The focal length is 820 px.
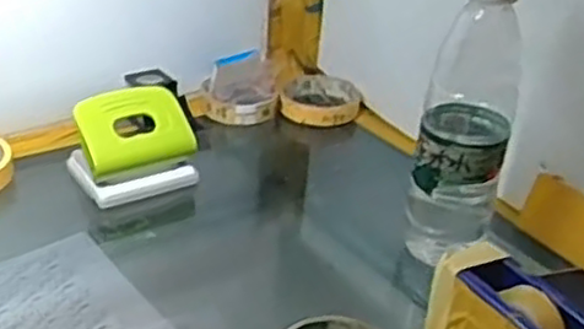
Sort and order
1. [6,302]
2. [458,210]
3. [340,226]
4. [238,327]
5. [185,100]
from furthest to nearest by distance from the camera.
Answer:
[238,327], [340,226], [185,100], [458,210], [6,302]

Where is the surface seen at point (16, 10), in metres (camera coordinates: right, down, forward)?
(-0.313, -0.175, 0.920)

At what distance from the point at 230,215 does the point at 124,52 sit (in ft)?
0.894

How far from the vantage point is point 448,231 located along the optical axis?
664 mm

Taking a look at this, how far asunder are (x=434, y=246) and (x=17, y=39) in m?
0.549

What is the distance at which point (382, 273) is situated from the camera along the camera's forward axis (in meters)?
0.993

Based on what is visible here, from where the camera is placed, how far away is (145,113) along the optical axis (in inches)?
29.03

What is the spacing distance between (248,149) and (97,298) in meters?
0.480

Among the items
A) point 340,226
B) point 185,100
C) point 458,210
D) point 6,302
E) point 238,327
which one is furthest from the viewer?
point 238,327

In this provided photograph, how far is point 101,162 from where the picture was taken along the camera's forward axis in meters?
0.704

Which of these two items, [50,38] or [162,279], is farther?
[162,279]

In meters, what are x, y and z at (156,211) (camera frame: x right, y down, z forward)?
(-0.127, 0.044, 0.761)

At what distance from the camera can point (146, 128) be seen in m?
0.738

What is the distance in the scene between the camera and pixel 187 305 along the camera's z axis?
3.616 ft

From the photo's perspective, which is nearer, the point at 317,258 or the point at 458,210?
the point at 458,210

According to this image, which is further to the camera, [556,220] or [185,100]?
[185,100]

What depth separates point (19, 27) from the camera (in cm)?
92.9

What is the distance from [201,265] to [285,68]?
29.4cm

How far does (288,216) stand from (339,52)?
237mm

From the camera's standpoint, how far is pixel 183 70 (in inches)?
37.42

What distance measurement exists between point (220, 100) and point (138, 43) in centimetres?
14.4

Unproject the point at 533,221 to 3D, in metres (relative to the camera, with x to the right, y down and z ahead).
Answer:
(0.204, 0.049, 0.721)

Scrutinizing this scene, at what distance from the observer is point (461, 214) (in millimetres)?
658
